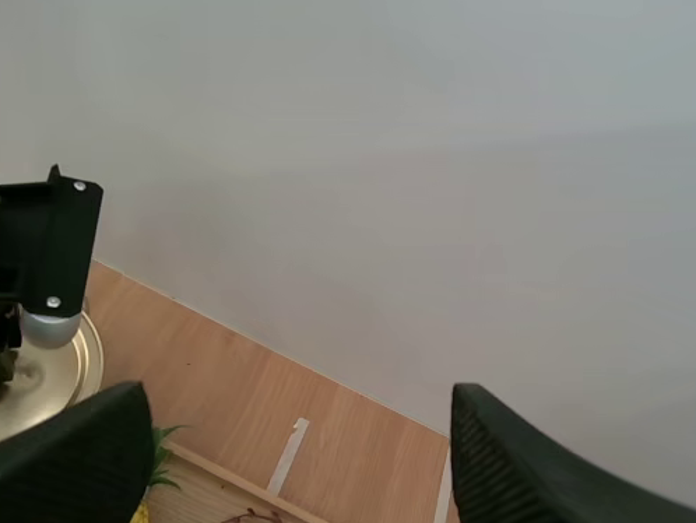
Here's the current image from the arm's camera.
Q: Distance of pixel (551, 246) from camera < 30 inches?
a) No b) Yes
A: b
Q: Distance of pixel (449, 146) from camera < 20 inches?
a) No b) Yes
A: b
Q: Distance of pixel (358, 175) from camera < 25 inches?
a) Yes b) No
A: a
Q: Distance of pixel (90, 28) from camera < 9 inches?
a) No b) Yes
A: a
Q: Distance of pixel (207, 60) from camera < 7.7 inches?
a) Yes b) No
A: b
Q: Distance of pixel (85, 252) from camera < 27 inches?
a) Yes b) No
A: a
